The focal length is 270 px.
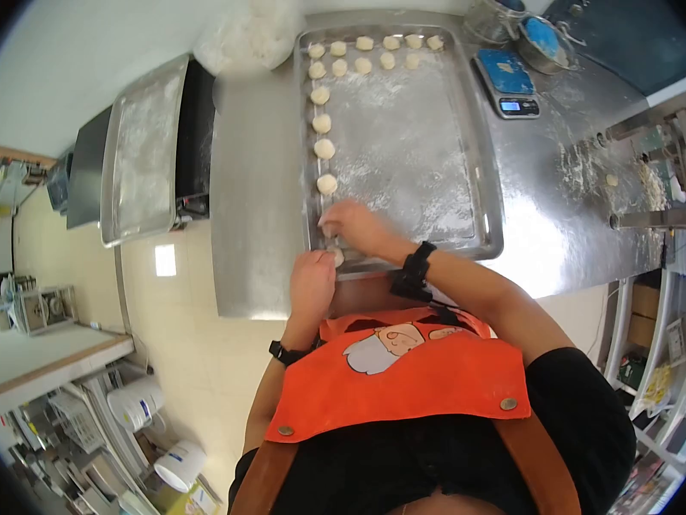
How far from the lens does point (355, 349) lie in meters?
0.304

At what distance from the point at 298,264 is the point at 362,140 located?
286 mm

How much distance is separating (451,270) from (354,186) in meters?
0.261

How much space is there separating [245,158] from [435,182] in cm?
62.0

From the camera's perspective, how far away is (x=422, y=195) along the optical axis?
0.503 m

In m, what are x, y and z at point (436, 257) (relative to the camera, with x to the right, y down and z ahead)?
(0.136, 0.000, 0.367)

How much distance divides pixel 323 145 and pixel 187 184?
1.368ft

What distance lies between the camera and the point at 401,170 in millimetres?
503

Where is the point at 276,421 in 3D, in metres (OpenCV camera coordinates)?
(-0.066, 0.161, 0.219)

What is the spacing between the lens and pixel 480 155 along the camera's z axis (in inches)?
18.54

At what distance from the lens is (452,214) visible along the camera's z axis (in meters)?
0.496

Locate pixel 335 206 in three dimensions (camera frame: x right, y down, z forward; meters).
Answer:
(-0.013, -0.088, 0.452)

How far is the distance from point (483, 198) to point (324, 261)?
34.4cm

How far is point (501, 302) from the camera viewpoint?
0.291 m

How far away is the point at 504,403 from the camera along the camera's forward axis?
16.0cm

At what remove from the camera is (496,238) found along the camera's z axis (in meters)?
0.463

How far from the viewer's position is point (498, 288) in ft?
1.010
